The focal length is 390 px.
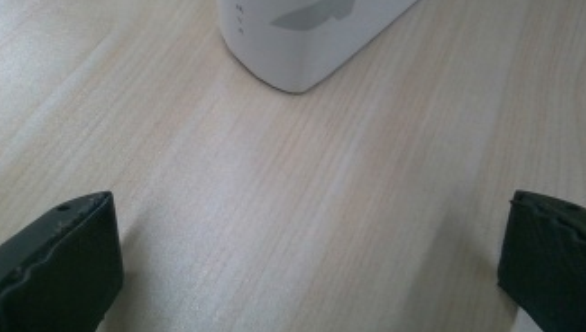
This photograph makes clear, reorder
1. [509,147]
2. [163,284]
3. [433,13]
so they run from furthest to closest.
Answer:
[433,13]
[509,147]
[163,284]

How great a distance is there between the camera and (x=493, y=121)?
11.9 centimetres

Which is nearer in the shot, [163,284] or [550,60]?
[163,284]

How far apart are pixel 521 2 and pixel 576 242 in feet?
0.359

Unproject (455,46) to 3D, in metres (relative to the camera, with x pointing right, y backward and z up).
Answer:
(0.053, -0.133, 0.039)

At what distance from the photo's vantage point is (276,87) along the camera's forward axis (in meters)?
0.118

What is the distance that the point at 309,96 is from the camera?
12.0cm

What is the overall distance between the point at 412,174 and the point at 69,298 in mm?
86

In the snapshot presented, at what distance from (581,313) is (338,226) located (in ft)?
0.167

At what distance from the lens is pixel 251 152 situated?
4.31 inches

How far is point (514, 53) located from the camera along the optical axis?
0.435 ft

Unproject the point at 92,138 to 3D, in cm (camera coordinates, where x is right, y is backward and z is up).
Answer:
(-5.7, -10.9, 0.8)

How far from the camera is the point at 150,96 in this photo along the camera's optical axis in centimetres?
11.6

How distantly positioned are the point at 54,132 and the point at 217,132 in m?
0.047

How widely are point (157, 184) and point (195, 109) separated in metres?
0.026

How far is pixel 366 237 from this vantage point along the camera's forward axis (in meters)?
0.100

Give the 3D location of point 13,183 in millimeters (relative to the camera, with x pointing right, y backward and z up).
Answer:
(-76, -101, -5)

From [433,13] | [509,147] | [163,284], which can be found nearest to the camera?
[163,284]

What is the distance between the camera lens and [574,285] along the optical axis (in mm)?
67

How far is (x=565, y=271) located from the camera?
0.069m

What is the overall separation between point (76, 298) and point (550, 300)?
0.084m

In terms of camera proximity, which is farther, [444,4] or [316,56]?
[444,4]

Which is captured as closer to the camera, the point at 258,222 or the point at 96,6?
the point at 258,222
